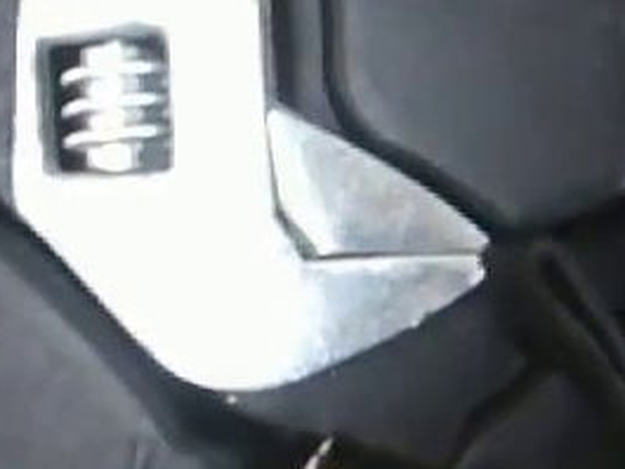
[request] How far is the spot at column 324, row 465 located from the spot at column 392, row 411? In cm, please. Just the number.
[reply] 1.0
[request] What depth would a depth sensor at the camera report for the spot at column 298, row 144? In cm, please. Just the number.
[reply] 13.3
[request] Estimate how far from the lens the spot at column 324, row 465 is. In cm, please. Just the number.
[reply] 13.5
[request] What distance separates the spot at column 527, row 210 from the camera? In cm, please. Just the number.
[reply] 13.1
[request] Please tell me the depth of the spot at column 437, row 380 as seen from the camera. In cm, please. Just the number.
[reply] 13.3
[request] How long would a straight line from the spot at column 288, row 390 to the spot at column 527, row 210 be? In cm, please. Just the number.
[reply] 3.4
